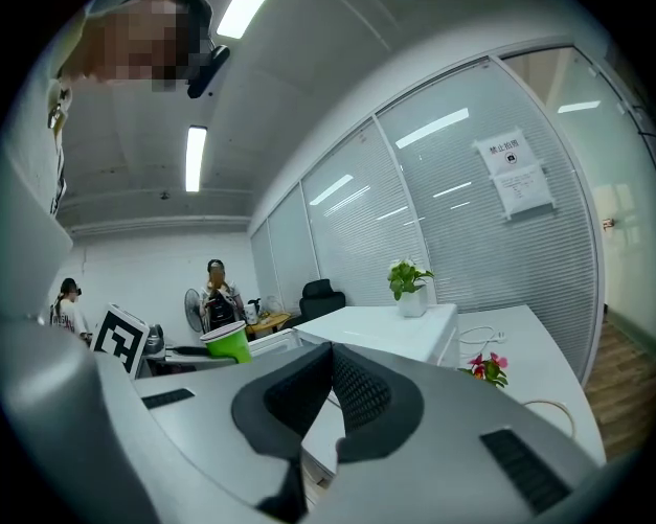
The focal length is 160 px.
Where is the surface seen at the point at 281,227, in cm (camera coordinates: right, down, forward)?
(-71.9, -54.0, 237.9)

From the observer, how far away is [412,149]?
93.4 centimetres

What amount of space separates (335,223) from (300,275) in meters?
0.906

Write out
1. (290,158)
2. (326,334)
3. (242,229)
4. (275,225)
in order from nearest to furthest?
(326,334) < (290,158) < (275,225) < (242,229)

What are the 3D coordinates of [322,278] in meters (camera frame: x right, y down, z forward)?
(-0.060, 0.192, 1.788)

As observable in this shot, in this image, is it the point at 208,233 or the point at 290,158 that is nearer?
the point at 290,158

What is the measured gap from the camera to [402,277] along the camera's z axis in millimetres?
361

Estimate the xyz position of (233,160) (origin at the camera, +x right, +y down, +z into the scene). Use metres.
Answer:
(-1.938, -2.087, 2.637)

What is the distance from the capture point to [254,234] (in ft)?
10.991

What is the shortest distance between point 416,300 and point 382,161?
4.035 ft

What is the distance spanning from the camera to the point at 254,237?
337.1 cm

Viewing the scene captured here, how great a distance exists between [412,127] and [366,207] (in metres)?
0.755

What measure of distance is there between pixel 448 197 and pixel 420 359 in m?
1.057

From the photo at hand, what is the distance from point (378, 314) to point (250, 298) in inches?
141.16

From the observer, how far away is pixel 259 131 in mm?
2183

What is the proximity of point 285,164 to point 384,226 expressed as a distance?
1927mm

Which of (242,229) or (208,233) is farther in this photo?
(242,229)

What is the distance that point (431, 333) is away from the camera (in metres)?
0.266

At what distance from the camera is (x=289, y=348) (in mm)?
503

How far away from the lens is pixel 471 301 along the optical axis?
77.3 centimetres

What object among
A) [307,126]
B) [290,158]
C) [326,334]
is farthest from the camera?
[290,158]

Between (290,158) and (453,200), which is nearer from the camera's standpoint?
(453,200)

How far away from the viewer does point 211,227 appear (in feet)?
10.517
